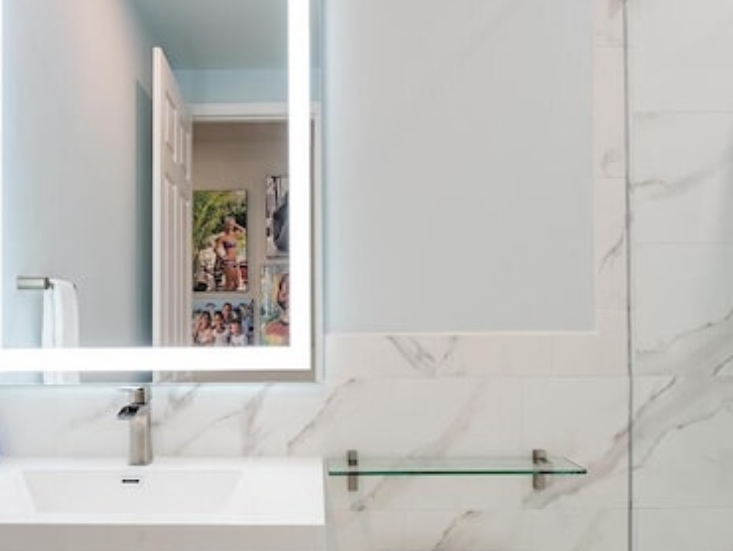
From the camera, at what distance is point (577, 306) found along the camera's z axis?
61.4 inches

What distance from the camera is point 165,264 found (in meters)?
1.48

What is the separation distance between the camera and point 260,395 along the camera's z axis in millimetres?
1477

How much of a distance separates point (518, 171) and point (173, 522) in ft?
3.41

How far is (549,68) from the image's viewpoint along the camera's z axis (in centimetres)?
160

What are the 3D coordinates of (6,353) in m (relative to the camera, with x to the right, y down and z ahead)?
(-0.79, 0.17, 1.45)

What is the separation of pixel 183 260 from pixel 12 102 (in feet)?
1.70

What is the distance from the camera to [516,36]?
1.60 metres

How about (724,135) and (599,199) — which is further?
(599,199)

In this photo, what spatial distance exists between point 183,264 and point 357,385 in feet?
1.51

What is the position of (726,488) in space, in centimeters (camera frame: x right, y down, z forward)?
(63, 38, 126)

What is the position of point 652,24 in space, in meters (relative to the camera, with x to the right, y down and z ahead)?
(0.58, -0.50, 1.52)

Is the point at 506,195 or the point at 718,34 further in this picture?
the point at 506,195

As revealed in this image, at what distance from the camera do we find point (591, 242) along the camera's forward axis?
1574mm

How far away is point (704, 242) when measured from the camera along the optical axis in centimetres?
133

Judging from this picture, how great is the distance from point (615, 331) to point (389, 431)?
0.54 metres

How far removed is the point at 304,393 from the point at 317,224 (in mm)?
367

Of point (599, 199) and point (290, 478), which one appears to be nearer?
point (290, 478)

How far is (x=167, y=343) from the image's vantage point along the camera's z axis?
1.47 metres

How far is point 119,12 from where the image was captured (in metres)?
1.54

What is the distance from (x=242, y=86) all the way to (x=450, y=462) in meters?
0.93
